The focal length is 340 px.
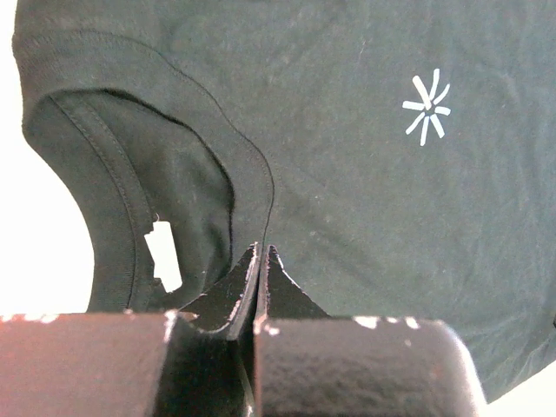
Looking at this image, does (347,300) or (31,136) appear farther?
(347,300)

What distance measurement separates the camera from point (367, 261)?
246mm

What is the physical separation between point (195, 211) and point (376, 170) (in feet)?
0.417

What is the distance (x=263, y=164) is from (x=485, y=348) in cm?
35.6

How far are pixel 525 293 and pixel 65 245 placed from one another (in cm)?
47.2

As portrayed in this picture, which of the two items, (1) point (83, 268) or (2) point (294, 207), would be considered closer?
(1) point (83, 268)

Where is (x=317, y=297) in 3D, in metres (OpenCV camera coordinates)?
(0.027, 0.056, 0.226)

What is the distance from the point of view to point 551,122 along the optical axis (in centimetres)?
35.4

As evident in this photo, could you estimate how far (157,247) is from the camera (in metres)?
0.163

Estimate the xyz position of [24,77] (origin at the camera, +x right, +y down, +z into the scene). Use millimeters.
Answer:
(-95, -51, 128)

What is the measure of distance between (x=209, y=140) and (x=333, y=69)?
0.283 feet

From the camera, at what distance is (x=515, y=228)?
353 millimetres

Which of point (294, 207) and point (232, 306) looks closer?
point (232, 306)

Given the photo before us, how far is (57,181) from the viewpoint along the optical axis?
14.2 centimetres

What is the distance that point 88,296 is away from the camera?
0.158 meters

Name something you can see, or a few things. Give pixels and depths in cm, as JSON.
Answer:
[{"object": "black t-shirt", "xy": [365, 226], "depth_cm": 23.6}]

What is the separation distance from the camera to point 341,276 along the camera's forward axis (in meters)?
0.236

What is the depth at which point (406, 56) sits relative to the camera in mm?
225
